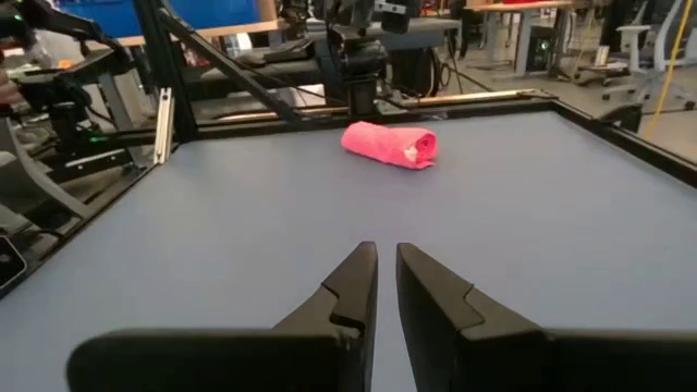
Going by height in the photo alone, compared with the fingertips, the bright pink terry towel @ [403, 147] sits higher.
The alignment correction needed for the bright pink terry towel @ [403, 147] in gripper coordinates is 2.7 inches right and 2.3 inches down.
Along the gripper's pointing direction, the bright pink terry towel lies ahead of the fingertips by 16.7 inches.
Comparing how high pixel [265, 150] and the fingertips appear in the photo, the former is higher.
